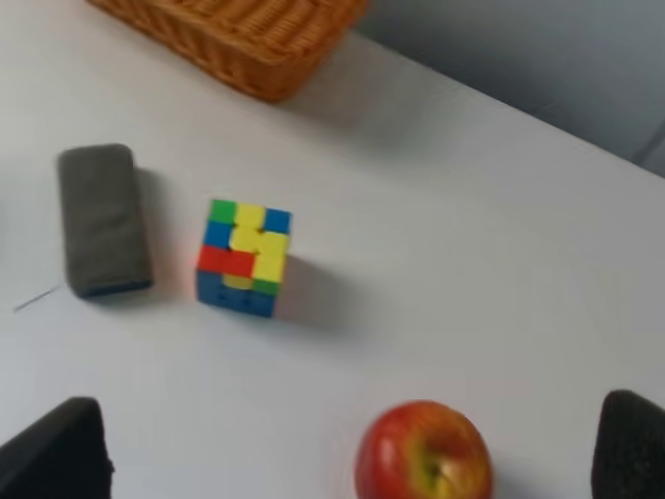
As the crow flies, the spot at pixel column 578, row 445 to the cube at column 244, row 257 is 26.5 cm.
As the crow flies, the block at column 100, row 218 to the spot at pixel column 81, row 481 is 35.8 cm.
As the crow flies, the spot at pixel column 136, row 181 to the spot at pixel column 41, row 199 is 7.2 cm.
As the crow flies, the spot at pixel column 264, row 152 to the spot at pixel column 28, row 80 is 19.8 cm.
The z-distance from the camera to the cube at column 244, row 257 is 40.0 cm.
